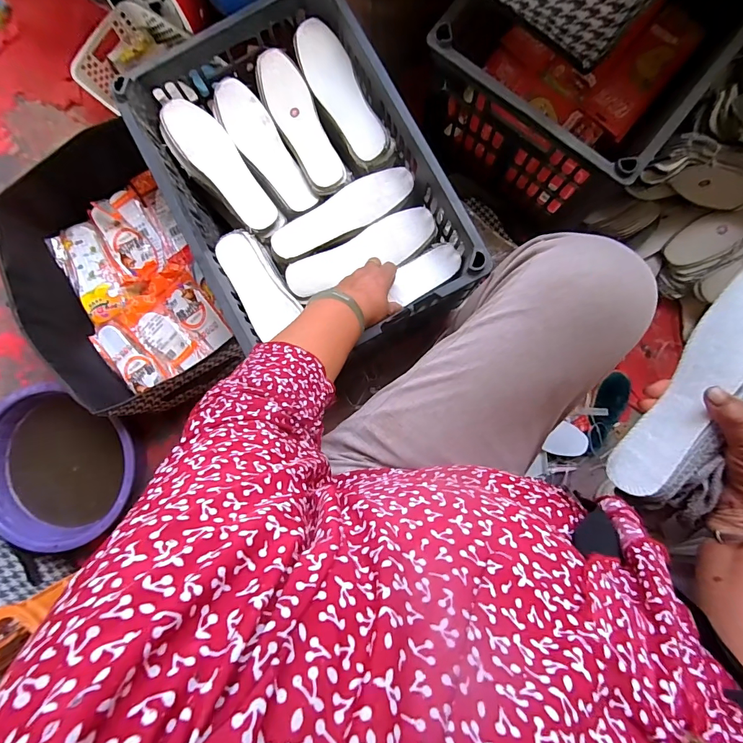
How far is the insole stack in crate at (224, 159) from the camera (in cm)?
62.2
